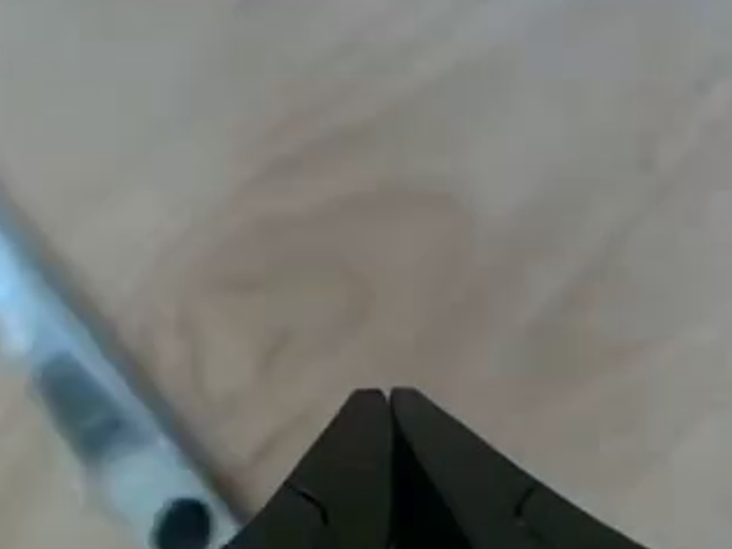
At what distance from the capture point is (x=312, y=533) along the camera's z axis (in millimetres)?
64

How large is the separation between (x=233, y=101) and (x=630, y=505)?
98 mm

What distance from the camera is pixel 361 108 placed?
119mm

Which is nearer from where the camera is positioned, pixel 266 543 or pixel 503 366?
pixel 266 543

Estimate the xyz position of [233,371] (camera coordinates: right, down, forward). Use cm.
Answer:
(-2.2, 1.6, 12.5)

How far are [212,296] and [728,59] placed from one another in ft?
0.299

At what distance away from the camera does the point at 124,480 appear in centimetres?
12.6

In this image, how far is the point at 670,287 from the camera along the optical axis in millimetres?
130

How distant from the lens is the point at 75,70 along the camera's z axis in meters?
0.113

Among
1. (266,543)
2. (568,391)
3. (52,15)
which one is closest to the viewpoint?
(266,543)

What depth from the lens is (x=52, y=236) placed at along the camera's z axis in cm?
11.8

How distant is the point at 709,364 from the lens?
13.3 centimetres

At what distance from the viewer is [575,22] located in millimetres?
120

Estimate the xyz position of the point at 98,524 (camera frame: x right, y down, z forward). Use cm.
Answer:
(-4.7, 4.4, 12.7)

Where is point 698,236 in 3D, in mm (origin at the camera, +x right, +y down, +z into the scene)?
(55, -6, 129)

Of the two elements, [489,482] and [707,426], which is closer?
[489,482]

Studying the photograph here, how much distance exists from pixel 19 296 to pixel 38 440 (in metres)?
0.025

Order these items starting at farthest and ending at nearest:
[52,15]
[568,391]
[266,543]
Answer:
1. [568,391]
2. [52,15]
3. [266,543]

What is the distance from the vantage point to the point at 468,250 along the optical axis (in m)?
0.125

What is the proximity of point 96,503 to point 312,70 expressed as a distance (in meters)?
0.081

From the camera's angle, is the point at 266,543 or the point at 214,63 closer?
the point at 266,543

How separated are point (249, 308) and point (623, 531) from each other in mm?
78

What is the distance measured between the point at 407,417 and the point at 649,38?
7.3 centimetres
